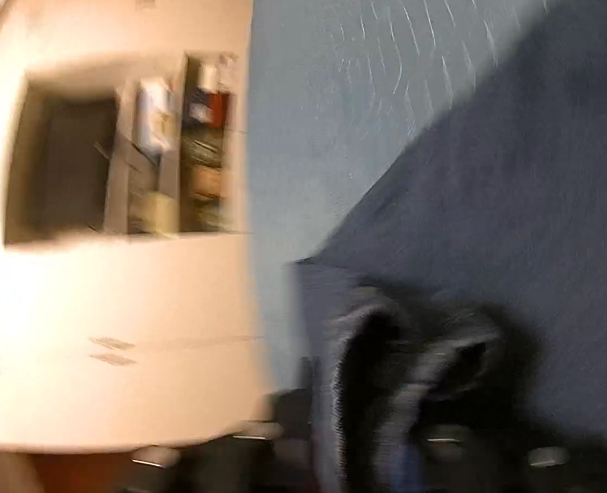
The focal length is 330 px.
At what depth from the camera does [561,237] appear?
91mm

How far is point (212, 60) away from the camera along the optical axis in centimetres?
155.4

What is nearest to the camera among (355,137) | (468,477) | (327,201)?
(468,477)

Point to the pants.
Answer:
(401, 361)

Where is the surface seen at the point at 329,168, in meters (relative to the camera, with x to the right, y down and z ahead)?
(0.021, -0.067, 0.278)

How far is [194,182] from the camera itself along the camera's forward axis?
149.1 cm

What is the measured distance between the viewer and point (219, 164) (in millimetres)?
1530

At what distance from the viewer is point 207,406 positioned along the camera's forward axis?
144.7 cm

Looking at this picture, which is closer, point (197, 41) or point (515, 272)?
point (515, 272)

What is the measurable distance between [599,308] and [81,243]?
1.742m

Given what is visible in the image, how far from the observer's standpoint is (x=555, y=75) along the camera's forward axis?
0.086 meters

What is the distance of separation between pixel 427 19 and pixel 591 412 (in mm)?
209

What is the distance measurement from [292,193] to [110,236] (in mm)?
1445

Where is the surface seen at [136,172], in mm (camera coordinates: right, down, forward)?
(-876, -402, 1566)

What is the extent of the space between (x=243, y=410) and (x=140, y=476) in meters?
1.625

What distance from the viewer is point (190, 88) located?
1.516 metres

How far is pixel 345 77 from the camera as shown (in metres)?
0.248

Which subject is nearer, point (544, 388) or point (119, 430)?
point (544, 388)
